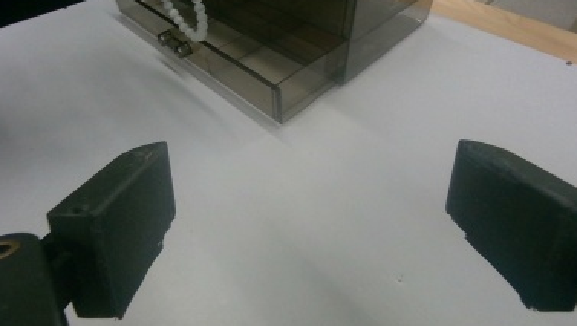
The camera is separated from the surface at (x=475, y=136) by 221 millimetres.
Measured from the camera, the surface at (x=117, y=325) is 150 millimetres away.
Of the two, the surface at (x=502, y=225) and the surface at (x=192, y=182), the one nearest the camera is the surface at (x=502, y=225).
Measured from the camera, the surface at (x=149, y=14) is 280 millimetres away.
